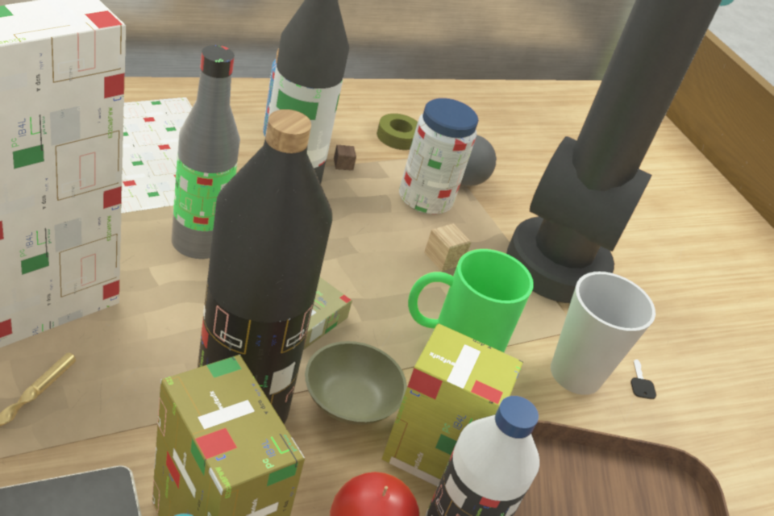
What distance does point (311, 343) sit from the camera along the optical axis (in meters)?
0.882

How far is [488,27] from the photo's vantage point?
1392 millimetres

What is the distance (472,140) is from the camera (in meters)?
1.026

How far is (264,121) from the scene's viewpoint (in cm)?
113.3

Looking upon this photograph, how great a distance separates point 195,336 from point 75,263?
0.135 metres

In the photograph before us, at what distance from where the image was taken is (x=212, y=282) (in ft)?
2.238

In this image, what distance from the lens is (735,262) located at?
3.793 ft

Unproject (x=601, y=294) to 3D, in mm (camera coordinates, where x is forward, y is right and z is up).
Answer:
(908, 222, -38)

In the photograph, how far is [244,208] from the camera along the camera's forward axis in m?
0.627

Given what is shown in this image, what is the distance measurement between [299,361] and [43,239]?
0.243 meters

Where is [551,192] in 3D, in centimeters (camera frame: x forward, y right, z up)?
(95.5, 17.9, 7.1)

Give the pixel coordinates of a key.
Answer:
[642,384]

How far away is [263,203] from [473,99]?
2.513 feet

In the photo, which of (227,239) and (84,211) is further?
(84,211)

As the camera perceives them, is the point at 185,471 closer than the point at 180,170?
Yes

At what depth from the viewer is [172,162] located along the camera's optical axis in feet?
3.460

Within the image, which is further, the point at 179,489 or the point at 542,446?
the point at 542,446

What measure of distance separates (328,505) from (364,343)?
17.0 centimetres
